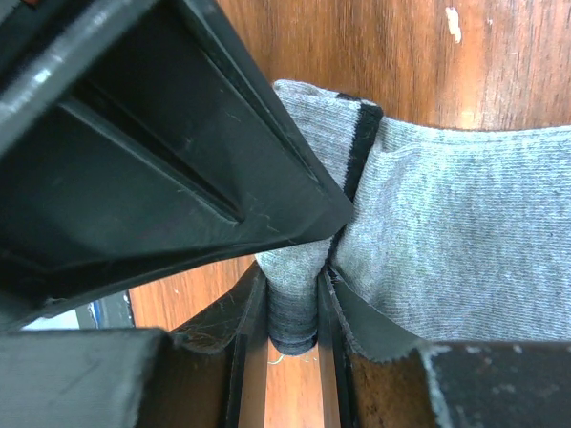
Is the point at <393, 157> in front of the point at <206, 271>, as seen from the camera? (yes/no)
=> Yes
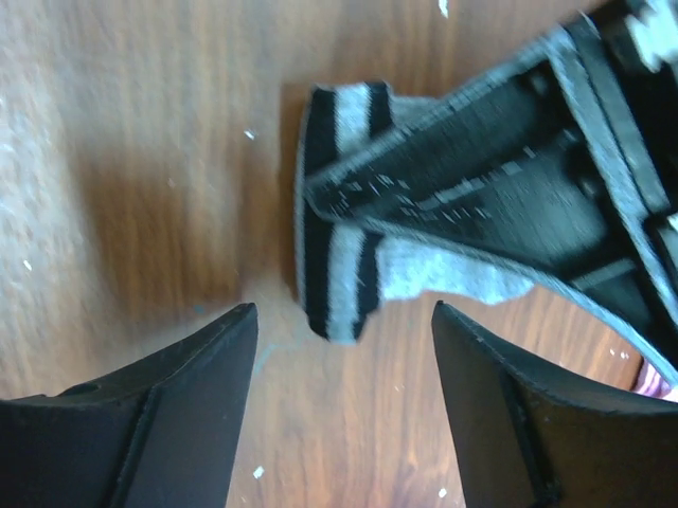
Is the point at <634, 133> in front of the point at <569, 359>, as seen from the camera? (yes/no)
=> Yes
